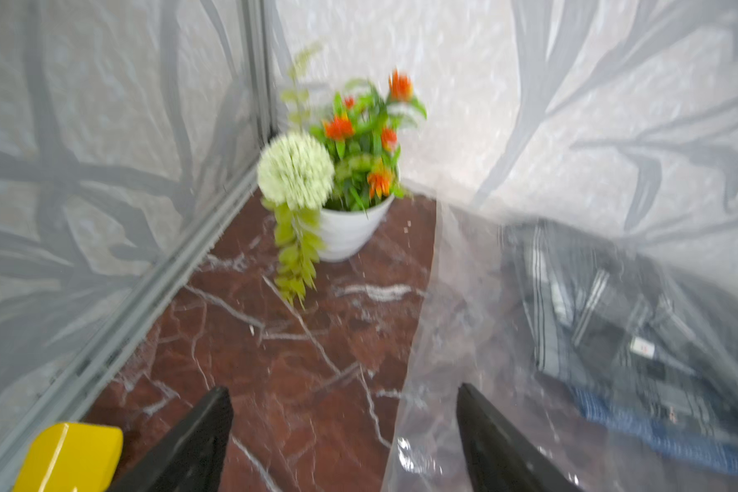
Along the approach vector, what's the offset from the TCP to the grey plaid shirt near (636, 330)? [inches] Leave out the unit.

7.2

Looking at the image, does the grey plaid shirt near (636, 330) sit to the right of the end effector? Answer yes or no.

yes

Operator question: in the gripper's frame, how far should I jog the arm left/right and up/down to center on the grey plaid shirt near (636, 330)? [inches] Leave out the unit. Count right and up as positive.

[13.5, -5.8]

